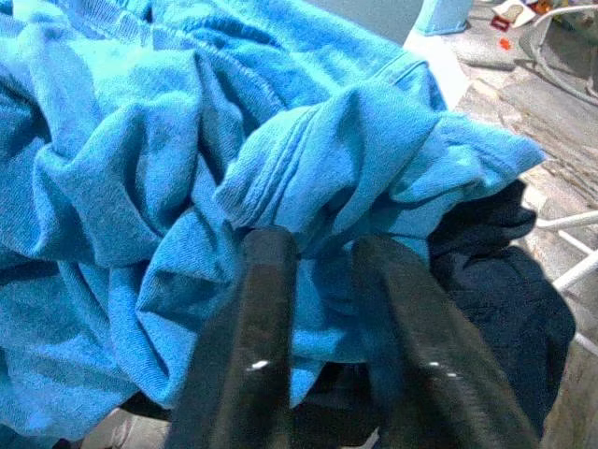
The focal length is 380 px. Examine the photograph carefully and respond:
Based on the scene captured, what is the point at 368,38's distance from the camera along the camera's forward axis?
133 millimetres

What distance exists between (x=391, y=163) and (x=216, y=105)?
2.13 inches

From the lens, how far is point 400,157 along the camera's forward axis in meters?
0.096

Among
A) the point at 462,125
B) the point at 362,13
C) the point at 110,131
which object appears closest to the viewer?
the point at 110,131

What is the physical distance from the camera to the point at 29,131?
112mm

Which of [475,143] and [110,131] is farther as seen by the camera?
[475,143]

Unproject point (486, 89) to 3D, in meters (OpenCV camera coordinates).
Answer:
(0.630, -0.462, 1.303)

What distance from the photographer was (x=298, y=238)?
0.103 metres

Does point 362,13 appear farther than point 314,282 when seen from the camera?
Yes

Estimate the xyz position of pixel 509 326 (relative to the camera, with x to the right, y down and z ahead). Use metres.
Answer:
(0.075, 0.037, 0.139)

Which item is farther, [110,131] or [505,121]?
[505,121]

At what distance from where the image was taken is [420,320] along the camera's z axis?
2.52 inches

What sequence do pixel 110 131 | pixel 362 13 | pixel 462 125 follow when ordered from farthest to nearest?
pixel 362 13 → pixel 462 125 → pixel 110 131

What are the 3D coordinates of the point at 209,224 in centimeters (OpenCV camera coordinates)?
(-2.5, 0.0, 10.4)

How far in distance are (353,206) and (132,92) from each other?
68 millimetres

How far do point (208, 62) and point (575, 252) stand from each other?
1.195 metres

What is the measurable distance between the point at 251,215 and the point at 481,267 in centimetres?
10.2

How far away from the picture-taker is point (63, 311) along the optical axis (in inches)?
4.69

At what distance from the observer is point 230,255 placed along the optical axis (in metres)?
0.103

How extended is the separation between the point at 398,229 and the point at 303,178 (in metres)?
0.034

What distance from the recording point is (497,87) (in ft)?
4.335

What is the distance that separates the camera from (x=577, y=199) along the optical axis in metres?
1.127

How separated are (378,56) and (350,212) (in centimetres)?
6.3
